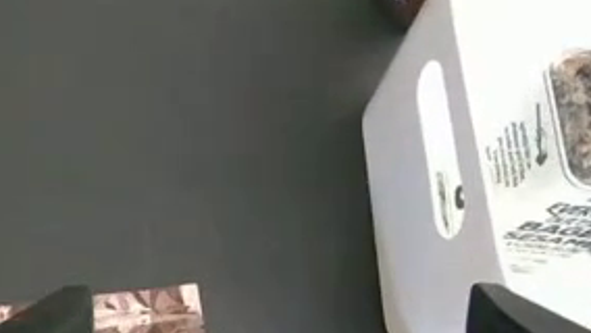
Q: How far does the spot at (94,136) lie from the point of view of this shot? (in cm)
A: Approximately 24.3 cm.
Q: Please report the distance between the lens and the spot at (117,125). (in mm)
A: I'd estimate 249 mm.
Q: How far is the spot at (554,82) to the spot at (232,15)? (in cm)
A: I'd say 13.6 cm.
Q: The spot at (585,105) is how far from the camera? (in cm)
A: Depth: 19.9 cm.
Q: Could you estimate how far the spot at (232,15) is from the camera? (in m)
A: 0.289 m, roughly.
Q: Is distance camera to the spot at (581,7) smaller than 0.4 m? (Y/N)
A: Y
